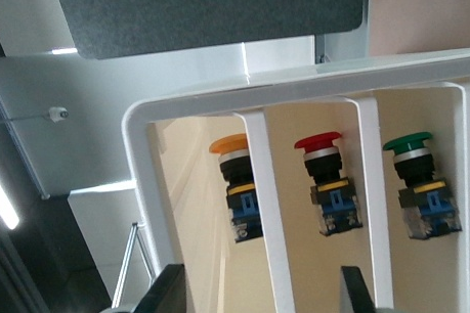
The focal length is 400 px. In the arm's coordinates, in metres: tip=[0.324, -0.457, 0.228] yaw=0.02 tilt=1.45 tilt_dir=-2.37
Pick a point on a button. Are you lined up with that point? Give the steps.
Button: at (233, 179)
Going straight down, the gripper lands: right of the image
Error right in the image ≈ -0.117 m
Error up in the image ≈ -0.068 m
Image right, in the arm's axes = (cos(yaw), sin(yaw)) = (cos(0.02), sin(0.02)) = (1.000, 0.020)
Image up, in the arm's axes = (-sin(yaw), cos(yaw)) = (-0.020, 1.000)
Move = error right · image right + error up · image up = -0.117 · (1.000, 0.020) + (-0.068) · (-0.020, 1.000) = (-0.116, -0.070) m
Target = tip + move = (0.324, -0.457) + (-0.116, -0.070) = (0.208, -0.527) m
Distance to move = √((-0.116)² + (-0.070)²) = 0.135 m
Lined up (within 0.02 m)? 0.135 ≥ 0.02, so no
